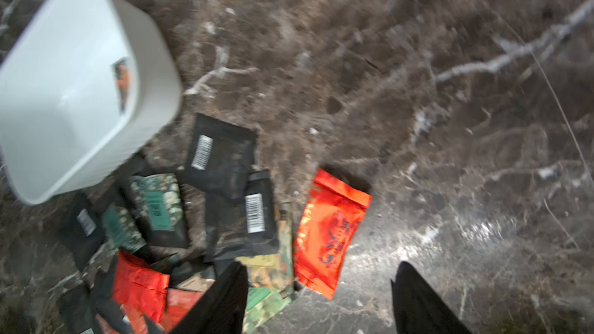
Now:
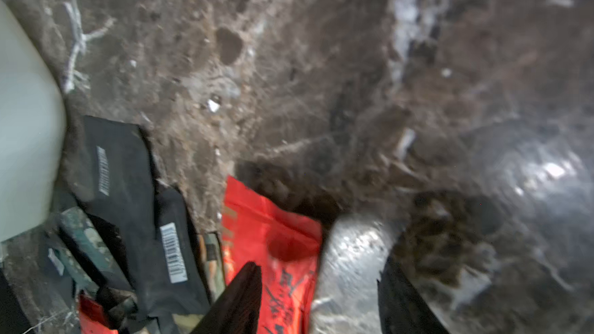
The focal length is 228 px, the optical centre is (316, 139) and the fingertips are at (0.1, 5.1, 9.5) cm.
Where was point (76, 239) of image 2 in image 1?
[140, 200]
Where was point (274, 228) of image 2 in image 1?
[342, 198]
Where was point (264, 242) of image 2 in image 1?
[336, 205]
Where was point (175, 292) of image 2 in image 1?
[250, 239]
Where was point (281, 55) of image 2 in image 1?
[361, 118]
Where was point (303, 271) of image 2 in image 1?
[354, 222]
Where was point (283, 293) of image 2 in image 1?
[341, 233]
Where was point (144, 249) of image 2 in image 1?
[226, 210]
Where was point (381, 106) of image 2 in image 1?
[404, 150]
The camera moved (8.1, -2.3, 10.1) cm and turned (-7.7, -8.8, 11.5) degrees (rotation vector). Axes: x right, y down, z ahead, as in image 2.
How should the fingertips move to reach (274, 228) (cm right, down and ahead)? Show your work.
Same point in image 1: (342, 198)
Lens distortion: small
Without the rotation = (342, 198) rotated by (7.7, 8.8, -11.5) degrees = (386, 158)
Parallax in x = 386 - 274 = 112 px
Pixels from centre = 386 - 316 = 70 px
Depth = (focal length * move right - pixels from centre * move ahead) / parallax = (228 * 8.1 - 70 * 10.1) / 112 = (1846.8 - 707) / 112 = 1139.8 / 112 = 10.2 cm
Right of the camera ~ -1.9 cm
Down from the camera ~ 3.7 cm
From the fingertips = (right, down, depth) - fingertips = (-1.9, 3.7, 10.2) - (0.1, 5.1, 9.5) = (-2.0, -1.4, 0.7) cm
Would the fingertips close on that exact spot? maybe
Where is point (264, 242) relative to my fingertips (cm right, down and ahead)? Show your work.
Same point in image 1: (336, 205)
Lens distortion: small
Without the rotation = (336, 205) rotated by (7.7, 8.8, -11.5) degrees = (381, 166)
Parallax in x = 381 - 264 = 117 px
Pixels from centre = 381 - 316 = 65 px
Depth = (focal length * move right - pixels from centre * move ahead) / parallax = (228 * 8.1 - 65 * 10.1) / 117 = (1846.8 - 656.5) / 117 = 1190.3 / 117 = 10.2 cm
Right of the camera ~ -2.3 cm
Down from the camera ~ 4.3 cm
From the fingertips = (right, down, depth) - fingertips = (-2.3, 4.3, 10.2) - (0.1, 5.1, 9.5) = (-2.4, -0.8, 0.7) cm
Would the fingertips close on that exact spot? maybe
